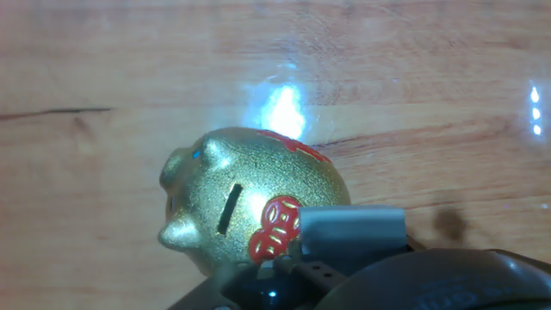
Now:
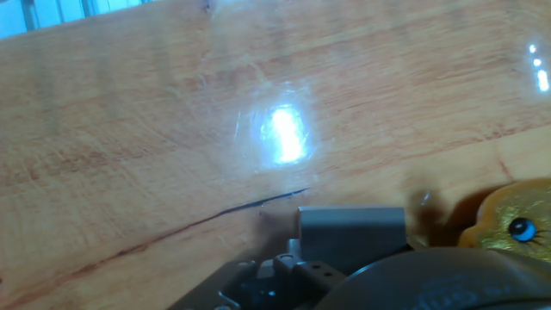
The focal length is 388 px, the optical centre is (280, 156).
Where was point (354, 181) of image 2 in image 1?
[149, 111]
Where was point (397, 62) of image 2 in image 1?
[203, 32]
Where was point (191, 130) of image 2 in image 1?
[43, 48]
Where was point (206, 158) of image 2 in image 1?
[48, 70]
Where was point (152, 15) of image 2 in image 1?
out of view
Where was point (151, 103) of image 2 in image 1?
[21, 23]
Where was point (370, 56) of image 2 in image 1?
[185, 23]
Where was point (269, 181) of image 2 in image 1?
[88, 97]
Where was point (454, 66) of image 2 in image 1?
[244, 45]
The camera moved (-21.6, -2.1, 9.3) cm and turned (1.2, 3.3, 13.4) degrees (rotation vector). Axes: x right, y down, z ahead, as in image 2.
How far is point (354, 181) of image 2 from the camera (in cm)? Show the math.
Same point in image 1: (149, 111)
Lens distortion: small
With the camera's turn undone = (149, 111) rotated by (-1.2, -3.3, -13.4) degrees = (118, 153)
Shift in x = 118 - 354 = -236 px
Pixels from centre = 118 - 280 = -162 px
Depth = (focal length * move right - pixels from centre * move ahead) / shift = (388 * (-21.6) - (-162) * 9.3) / (-236) = (-8380.8 - (-1506.6)) / (-236) = -6874.2 / (-236) = 29.1 cm
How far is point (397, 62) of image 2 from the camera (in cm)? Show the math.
Same point in image 1: (203, 32)
Lens distortion: small
With the camera's turn undone = (203, 32) rotated by (-1.2, -3.3, -13.4) degrees = (154, 63)
Shift in x = 154 - 397 = -243 px
Pixels from centre = 154 - 280 = -126 px
Depth = (focal length * move right - pixels from centre * move ahead) / shift = (388 * (-21.6) - (-126) * 9.3) / (-243) = (-8380.8 - (-1171.8)) / (-243) = -7209 / (-243) = 29.7 cm
